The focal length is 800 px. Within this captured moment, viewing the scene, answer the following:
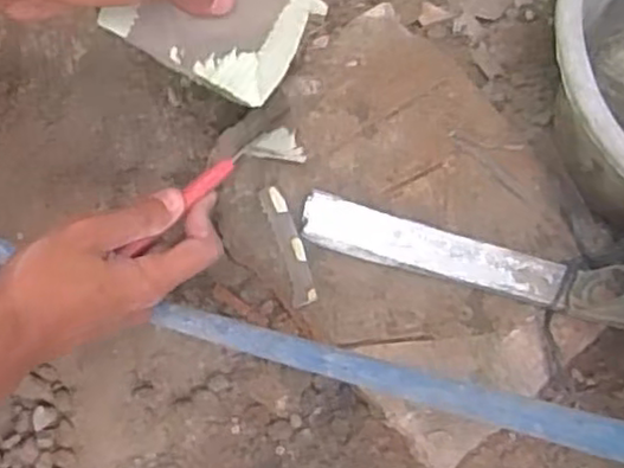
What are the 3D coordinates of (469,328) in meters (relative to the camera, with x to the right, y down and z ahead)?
(0.105, 0.063, 0.539)

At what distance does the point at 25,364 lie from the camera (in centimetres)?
42.3

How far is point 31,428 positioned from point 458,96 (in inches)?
15.44

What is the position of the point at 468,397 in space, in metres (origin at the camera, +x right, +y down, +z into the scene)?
(0.078, 0.082, 0.405)

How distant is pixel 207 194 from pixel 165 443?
201 mm

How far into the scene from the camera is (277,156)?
1.733 ft

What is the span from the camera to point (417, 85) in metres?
0.568

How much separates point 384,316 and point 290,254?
75mm

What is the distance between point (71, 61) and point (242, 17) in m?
0.220

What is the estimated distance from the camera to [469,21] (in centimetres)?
63.9

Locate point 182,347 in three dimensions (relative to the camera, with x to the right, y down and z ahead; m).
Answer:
(-0.096, 0.085, 0.592)

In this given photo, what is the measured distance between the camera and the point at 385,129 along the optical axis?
561 mm

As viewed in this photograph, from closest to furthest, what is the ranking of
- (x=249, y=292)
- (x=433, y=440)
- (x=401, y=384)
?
(x=401, y=384), (x=433, y=440), (x=249, y=292)

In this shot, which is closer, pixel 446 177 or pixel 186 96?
pixel 446 177

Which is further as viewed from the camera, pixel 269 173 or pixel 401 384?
pixel 269 173

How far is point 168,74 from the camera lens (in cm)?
61.8

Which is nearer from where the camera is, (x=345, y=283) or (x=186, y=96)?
(x=345, y=283)

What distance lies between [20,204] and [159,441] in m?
0.208

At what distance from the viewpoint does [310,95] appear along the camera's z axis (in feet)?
1.818

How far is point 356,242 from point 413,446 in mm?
139

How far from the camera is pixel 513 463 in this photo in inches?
23.25

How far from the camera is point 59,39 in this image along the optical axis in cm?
62.2

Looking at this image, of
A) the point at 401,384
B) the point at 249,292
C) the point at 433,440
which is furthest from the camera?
the point at 249,292
